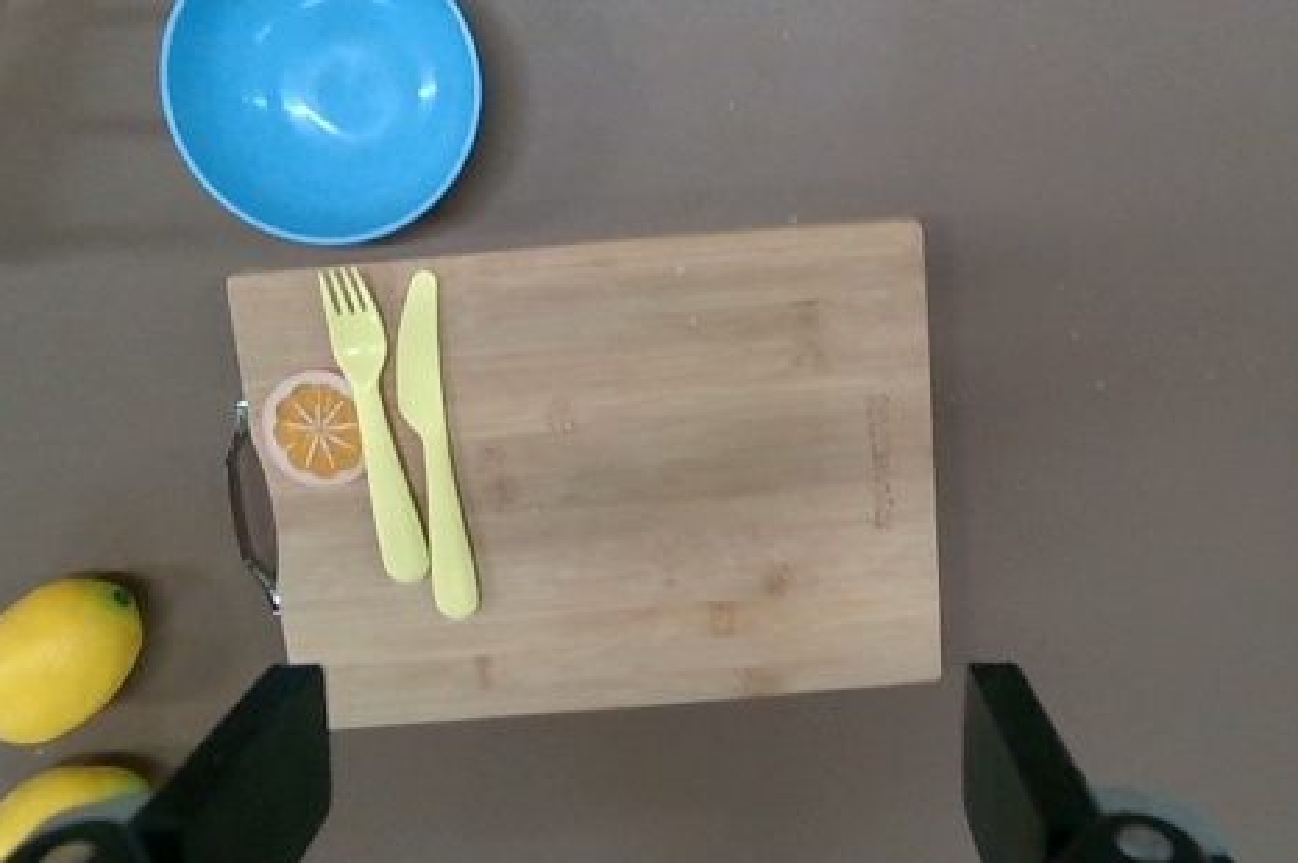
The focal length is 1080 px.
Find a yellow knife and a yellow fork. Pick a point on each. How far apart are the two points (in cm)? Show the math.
Yellow knife: pixel (435, 477), depth ≈ 52.2 cm
Yellow fork: pixel (369, 424), depth ≈ 51.4 cm
Offset in the image plane ≈ 4.0 cm
Depth offset = 52.2 - 51.4 = 0.8 cm
Straight-line distance = sqrt(offset in the image plane^2 + depth offset^2) = sqrt(4.0^2 + 0.8^2) = 4.1 cm
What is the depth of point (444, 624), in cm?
53.7
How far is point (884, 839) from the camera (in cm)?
57.7
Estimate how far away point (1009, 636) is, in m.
0.558
